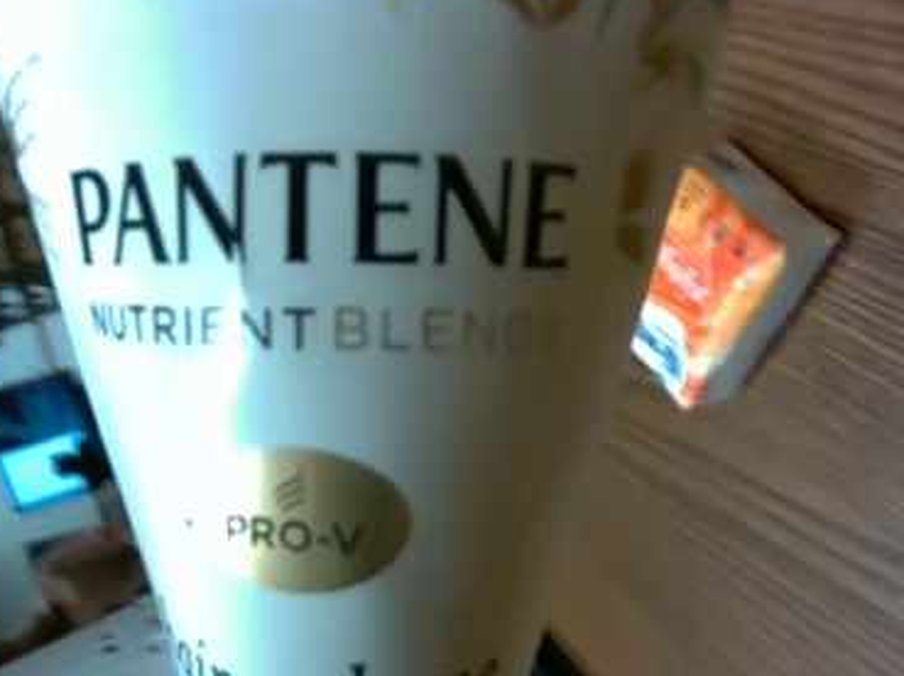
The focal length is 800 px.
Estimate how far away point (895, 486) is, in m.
0.24
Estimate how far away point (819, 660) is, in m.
0.28
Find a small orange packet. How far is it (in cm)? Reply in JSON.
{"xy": [743, 243], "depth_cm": 23.4}
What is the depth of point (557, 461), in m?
0.06
